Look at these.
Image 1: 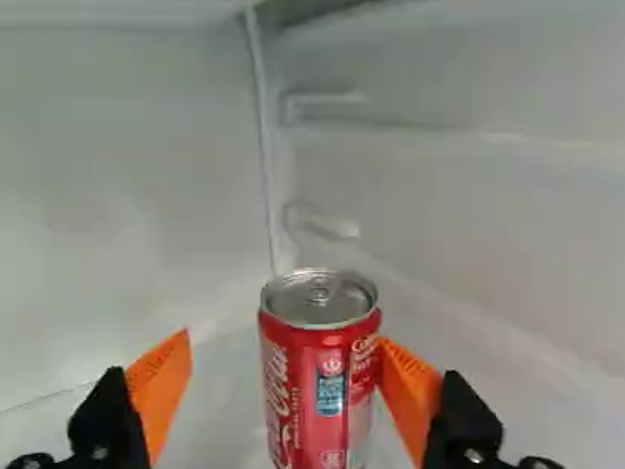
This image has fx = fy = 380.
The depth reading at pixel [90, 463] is 101 mm.
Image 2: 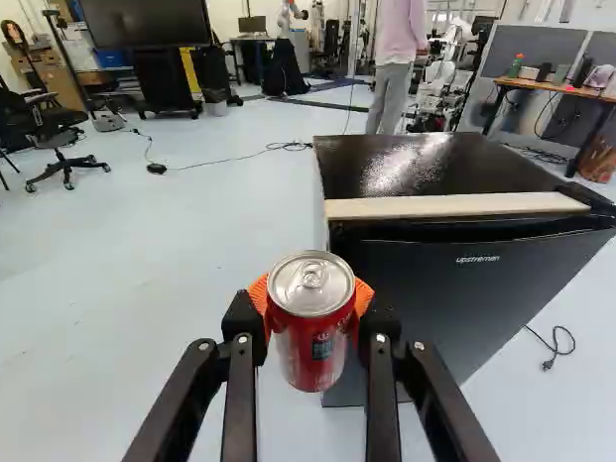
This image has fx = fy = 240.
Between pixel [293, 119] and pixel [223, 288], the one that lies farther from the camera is pixel [293, 119].
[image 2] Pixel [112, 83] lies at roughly 4313 mm from the camera.
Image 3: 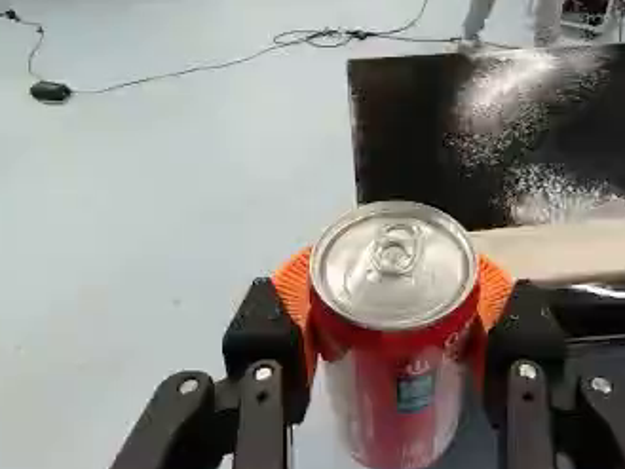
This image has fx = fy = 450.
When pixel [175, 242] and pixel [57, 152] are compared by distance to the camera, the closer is pixel [175, 242].
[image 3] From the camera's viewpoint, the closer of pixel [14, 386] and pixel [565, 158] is pixel [565, 158].
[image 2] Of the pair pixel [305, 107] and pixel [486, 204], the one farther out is pixel [305, 107].
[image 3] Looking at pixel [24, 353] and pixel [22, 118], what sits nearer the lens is pixel [24, 353].
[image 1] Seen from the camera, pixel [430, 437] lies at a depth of 119 mm.
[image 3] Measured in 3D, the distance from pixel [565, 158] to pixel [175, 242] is 1328 mm.
